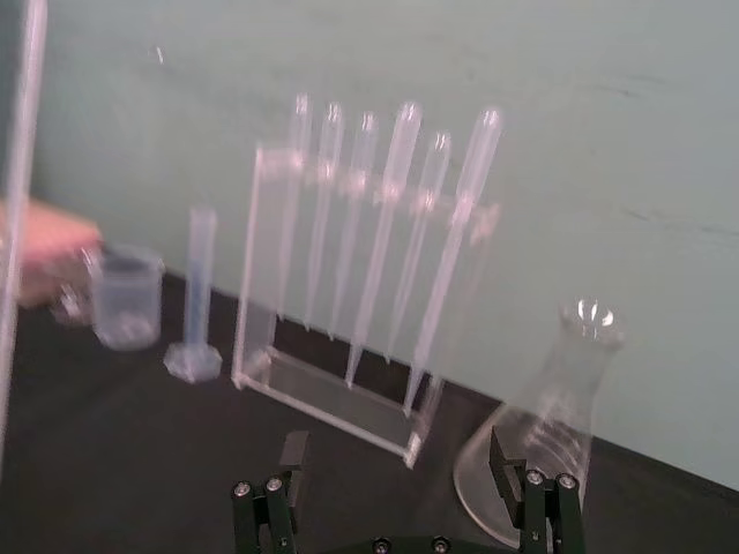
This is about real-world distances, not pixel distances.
Report the point-to-point distance between point column 375, row 105 and point column 427, row 332. Answer in a sentence.
Answer: The straight-line distance between point column 375, row 105 and point column 427, row 332 is 42.8 centimetres.
Which one is more in the foreground, point column 462, row 119 or point column 427, row 332? Answer in a sentence.
Answer: Between point column 462, row 119 and point column 427, row 332, the lens is nearest to point column 427, row 332.
What distance separates point column 375, row 105 from the camera? Answer in a sentence.
Answer: In camera coordinates, point column 375, row 105 has a depth of 62.7 centimetres.
the depth at point column 289, row 112? Answer in a sentence.
Answer: Point column 289, row 112 appears at a camera distance of 67.6 centimetres.
What's the z-distance of point column 415, row 469 from the camera? Answer in a sentence.
Answer: Point column 415, row 469 is at a depth of 32.7 centimetres.
Determine whether point column 256, row 67 is located at a distance greater than 50 centimetres from the camera.
Answer: Yes
